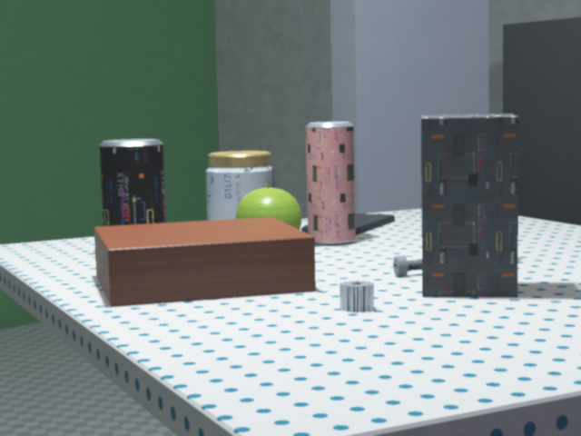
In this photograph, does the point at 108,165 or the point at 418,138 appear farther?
the point at 418,138

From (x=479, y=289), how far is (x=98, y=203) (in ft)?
12.283

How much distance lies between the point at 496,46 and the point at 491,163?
9.997ft

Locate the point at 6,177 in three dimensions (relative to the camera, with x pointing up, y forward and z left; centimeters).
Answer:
(16.0, 415.2, 112.6)

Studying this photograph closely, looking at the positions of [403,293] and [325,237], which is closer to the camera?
[403,293]

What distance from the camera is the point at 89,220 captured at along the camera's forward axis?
4.440m

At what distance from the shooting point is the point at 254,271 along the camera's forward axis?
879 millimetres

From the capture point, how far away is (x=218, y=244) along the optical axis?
0.869 metres

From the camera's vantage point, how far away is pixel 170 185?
4732 millimetres

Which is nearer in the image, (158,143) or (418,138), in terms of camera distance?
(158,143)

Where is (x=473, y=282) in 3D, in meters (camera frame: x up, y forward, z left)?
(-0.052, 0.853, -0.149)

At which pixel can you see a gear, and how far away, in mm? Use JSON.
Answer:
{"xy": [357, 296], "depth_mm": 810}

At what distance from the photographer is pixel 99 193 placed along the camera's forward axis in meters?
4.466

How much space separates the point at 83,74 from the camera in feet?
14.330

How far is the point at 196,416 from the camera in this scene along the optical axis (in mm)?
585

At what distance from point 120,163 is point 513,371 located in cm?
55.2

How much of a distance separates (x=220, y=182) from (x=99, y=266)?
0.947ft

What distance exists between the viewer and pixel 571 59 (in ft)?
4.548
